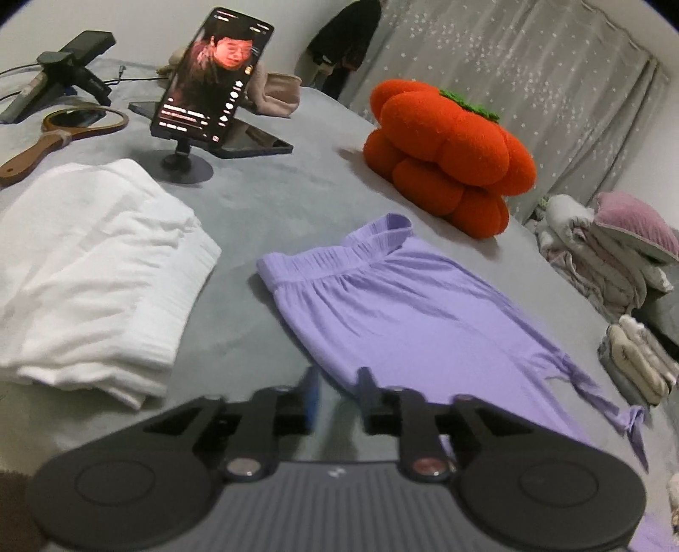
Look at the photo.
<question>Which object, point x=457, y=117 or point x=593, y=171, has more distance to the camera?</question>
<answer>Point x=593, y=171</answer>
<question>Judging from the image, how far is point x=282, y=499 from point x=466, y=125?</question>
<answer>54.8 centimeters</answer>
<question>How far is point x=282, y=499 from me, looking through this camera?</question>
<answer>5.2 centimeters</answer>
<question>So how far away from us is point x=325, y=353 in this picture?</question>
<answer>17.9 centimeters</answer>
